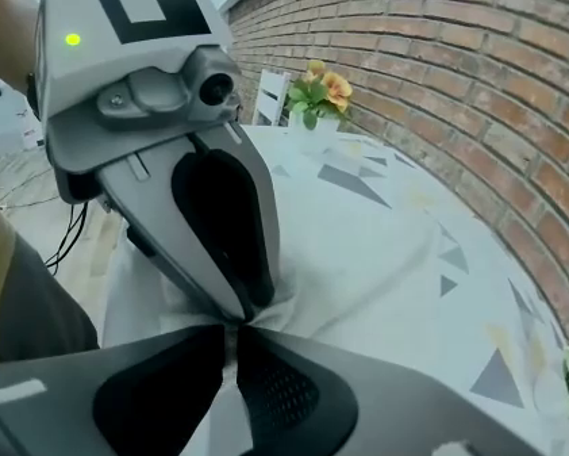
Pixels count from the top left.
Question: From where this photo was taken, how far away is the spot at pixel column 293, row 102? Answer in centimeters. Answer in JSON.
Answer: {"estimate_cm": 29.1}

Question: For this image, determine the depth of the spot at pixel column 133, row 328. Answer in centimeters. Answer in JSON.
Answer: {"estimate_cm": 9.7}

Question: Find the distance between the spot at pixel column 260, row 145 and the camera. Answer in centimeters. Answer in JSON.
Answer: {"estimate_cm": 34.6}

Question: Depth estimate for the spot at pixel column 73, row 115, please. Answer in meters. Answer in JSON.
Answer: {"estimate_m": 0.055}

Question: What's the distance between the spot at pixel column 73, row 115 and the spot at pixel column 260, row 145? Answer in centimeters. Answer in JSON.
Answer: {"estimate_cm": 31.0}

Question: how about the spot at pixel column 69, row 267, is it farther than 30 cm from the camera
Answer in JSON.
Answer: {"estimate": true}

